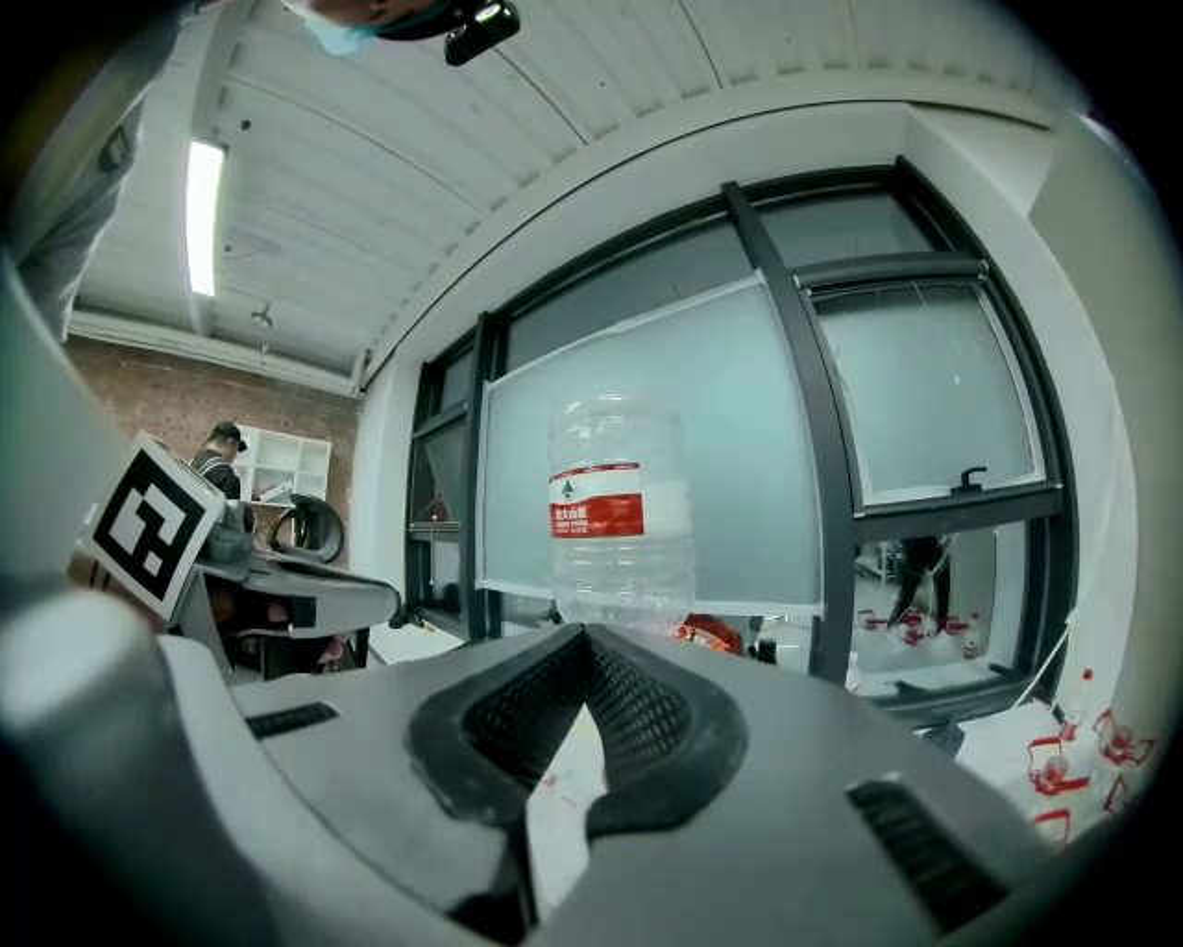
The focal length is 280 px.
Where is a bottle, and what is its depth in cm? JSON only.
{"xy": [621, 537], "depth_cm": 36.1}
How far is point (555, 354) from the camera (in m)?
1.387
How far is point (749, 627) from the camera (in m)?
0.863
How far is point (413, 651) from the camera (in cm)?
135.9
